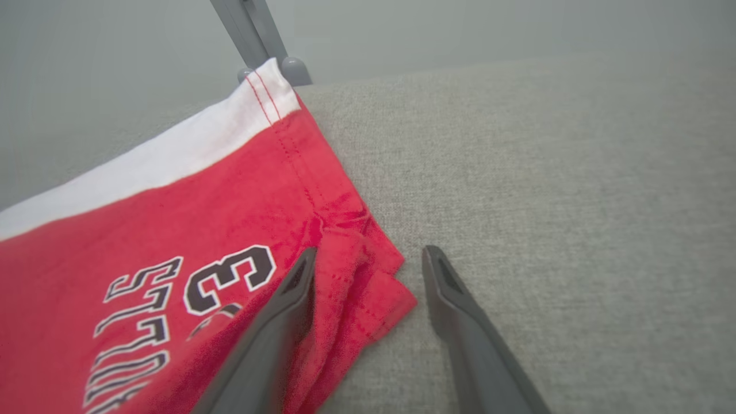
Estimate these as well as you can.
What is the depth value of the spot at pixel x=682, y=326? It's about 73 millimetres away.
